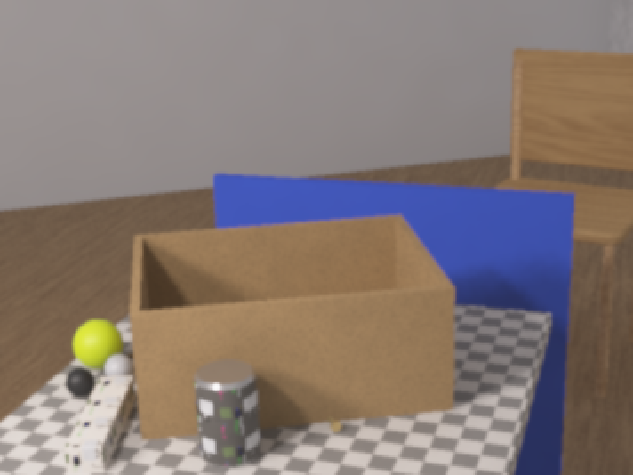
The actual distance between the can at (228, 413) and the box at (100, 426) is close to 0.2 metres.
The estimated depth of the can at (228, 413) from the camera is 1.2 metres.
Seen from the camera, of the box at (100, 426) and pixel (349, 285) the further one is pixel (349, 285).
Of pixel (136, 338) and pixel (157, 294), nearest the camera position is pixel (136, 338).
